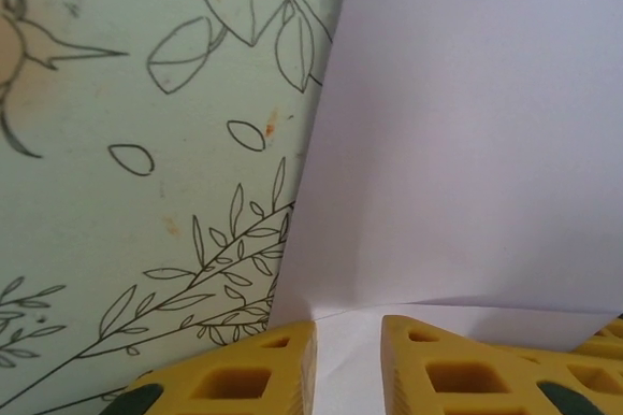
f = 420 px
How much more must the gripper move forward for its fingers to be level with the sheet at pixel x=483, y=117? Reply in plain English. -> The forward offset of the sheet at pixel x=483, y=117 from the gripper's fingertips along the gripper's pointing direction is 1.7 cm.
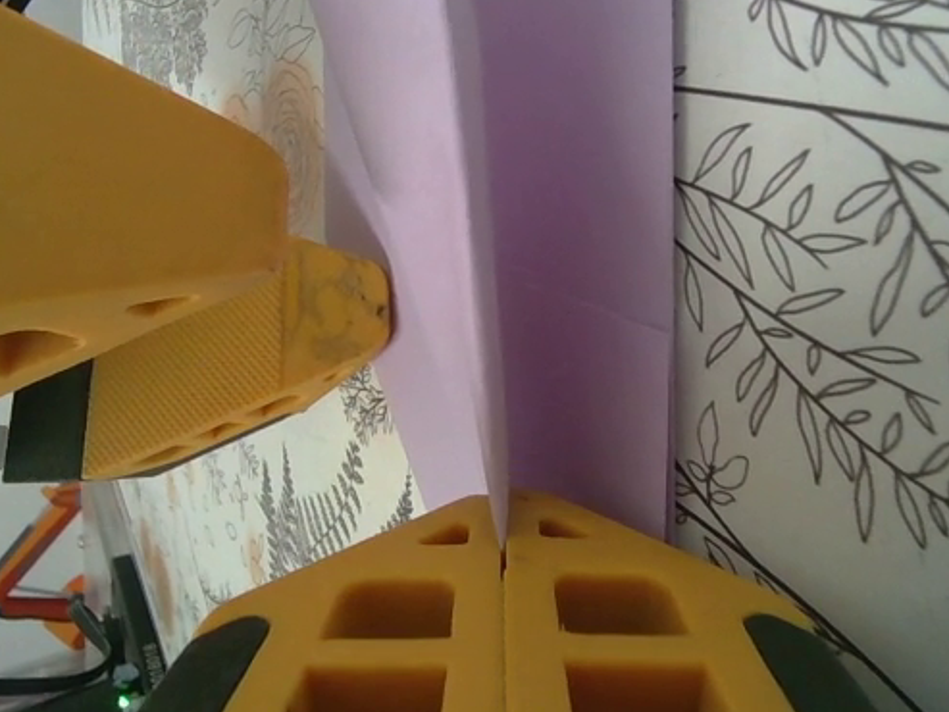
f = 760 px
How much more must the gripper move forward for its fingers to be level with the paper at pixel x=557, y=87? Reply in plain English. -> The forward offset of the paper at pixel x=557, y=87 from the gripper's fingertips along the gripper's pointing direction is 2.7 cm.
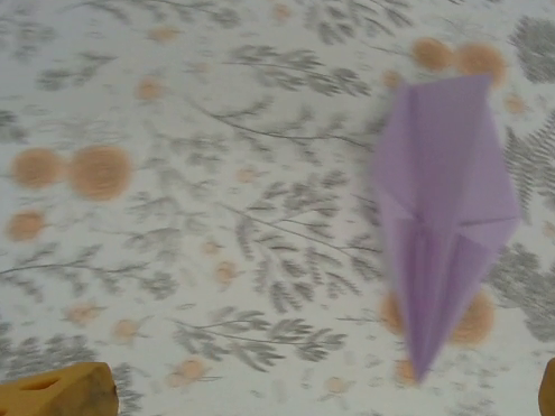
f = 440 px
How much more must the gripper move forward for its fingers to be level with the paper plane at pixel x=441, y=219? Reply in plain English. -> The forward offset of the paper plane at pixel x=441, y=219 from the gripper's fingertips along the gripper's pointing direction is 21.0 cm.
